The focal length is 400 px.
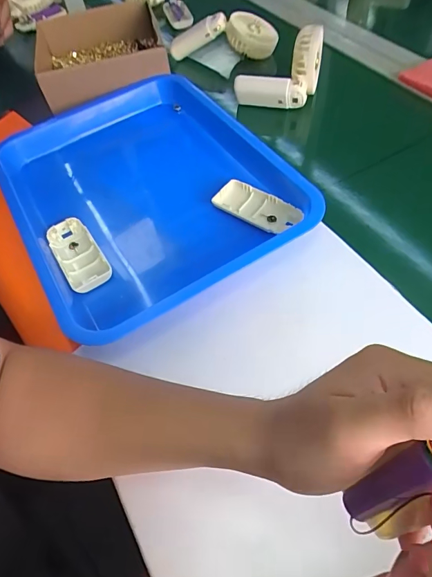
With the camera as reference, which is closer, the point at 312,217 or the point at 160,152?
the point at 312,217

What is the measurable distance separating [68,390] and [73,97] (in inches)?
18.46

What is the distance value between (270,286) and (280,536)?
0.219m

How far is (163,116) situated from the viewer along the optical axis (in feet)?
2.024

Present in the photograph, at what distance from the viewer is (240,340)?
43.4 centimetres

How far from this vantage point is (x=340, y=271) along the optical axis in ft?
1.361

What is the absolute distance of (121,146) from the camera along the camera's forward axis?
704 mm

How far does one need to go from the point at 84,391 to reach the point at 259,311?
199 mm

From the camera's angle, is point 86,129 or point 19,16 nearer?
point 86,129

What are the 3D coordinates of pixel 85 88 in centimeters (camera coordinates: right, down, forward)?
(-19.4, -29.8, 58.9)

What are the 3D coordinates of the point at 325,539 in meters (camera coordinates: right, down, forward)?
(0.077, 0.175, 0.276)

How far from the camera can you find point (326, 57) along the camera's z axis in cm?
74.1

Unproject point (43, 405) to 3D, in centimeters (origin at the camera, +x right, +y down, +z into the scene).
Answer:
(-12.7, 8.6, 29.1)

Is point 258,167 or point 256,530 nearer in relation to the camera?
point 256,530

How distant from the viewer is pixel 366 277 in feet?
1.349

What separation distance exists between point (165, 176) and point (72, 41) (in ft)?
1.161

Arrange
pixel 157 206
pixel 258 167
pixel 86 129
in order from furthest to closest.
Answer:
pixel 157 206, pixel 86 129, pixel 258 167

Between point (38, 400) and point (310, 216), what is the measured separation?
298mm

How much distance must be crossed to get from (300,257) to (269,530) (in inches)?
9.67

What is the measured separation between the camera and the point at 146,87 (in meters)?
0.591

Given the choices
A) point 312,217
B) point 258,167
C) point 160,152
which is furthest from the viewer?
point 160,152

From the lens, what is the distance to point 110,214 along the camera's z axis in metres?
0.875

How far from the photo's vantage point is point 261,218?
1.502ft
